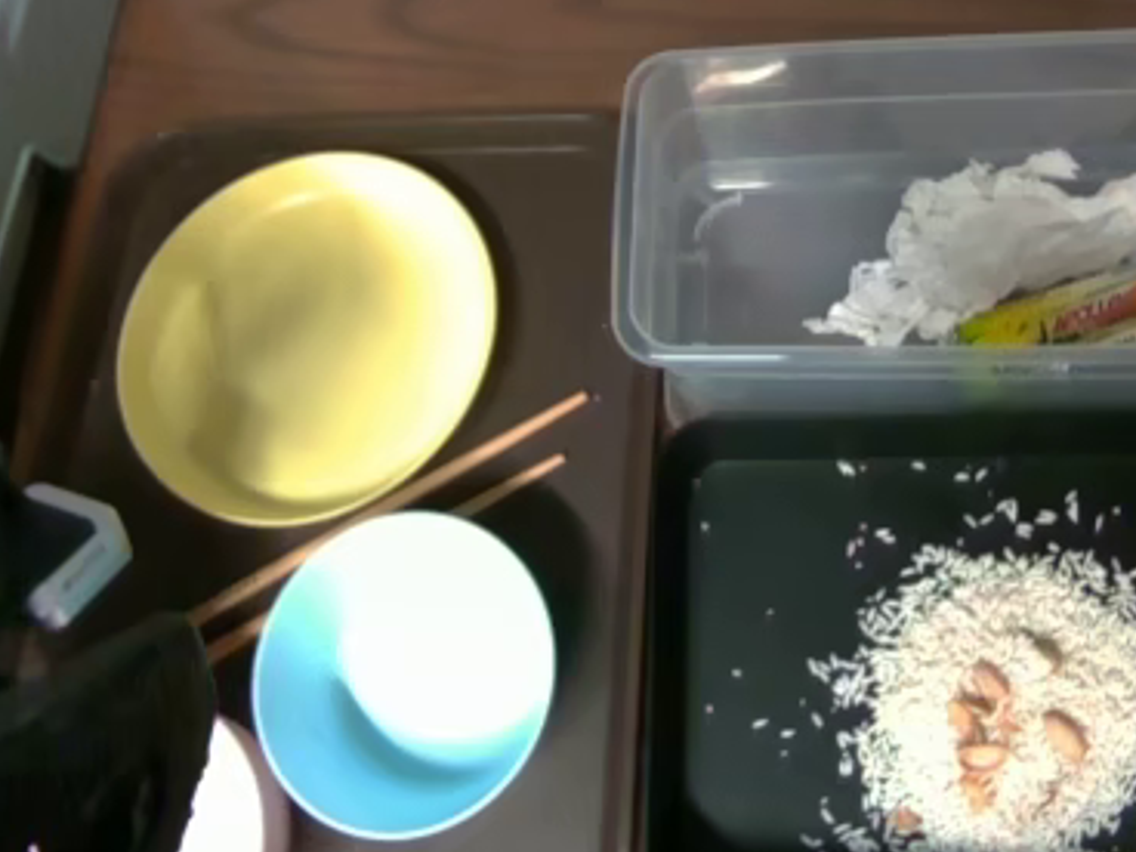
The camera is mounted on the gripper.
Swinging the camera left or right: which one points it more away from the round yellow plate located at <307, 341>? Format: JSON
Answer: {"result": "right"}
Would the round yellow plate located at <307, 341> appear on the left or right if this photo were shown unmirrored? Format: JSON
Answer: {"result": "left"}
